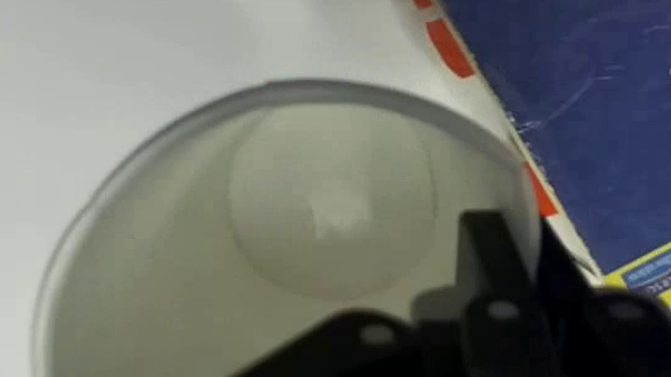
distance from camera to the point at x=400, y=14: 367 millimeters
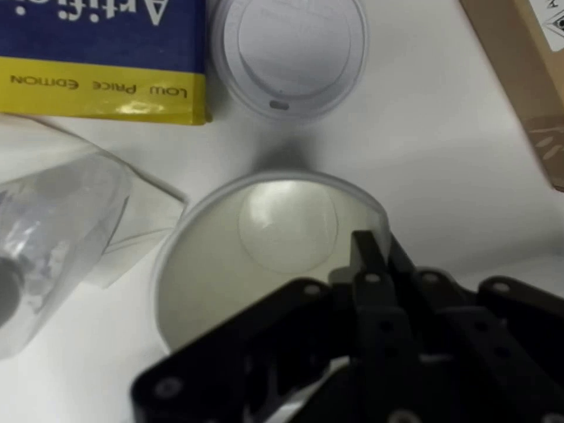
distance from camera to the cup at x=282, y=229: 257 millimeters
